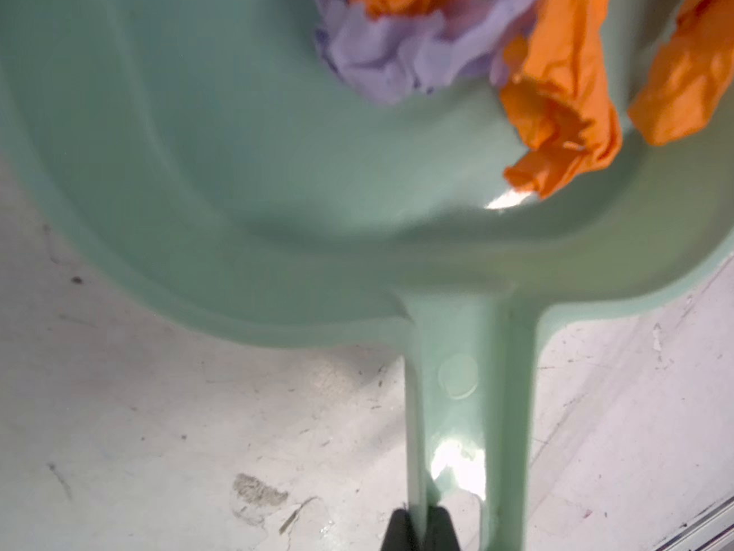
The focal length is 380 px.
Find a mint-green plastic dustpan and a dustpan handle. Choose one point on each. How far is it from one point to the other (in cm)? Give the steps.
Mint-green plastic dustpan: pixel (294, 216), depth ≈ 8.8 cm
Dustpan handle: pixel (471, 355), depth ≈ 8.3 cm
Difference in the image plane ≈ 5.0 cm
Depth difference = 8.8 − 8.3 = 0.5 cm
Distance = √(difference in the image plane² + depth difference²) = √(5.0² + 0.5²) = 5.0 cm
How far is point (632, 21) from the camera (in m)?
0.09
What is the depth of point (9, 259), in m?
0.08
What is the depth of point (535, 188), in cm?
8.9
